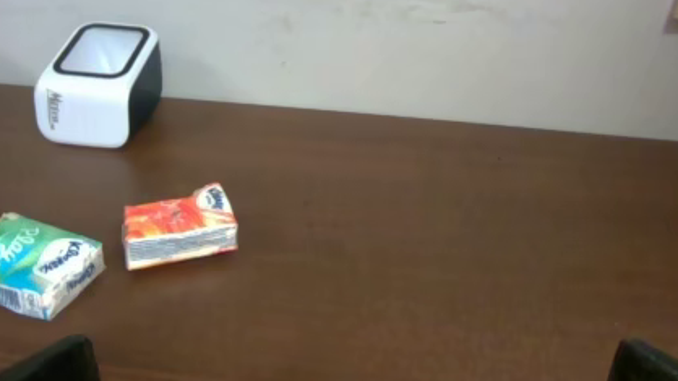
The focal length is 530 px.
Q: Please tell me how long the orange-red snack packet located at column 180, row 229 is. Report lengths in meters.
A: I'd say 0.073 meters.
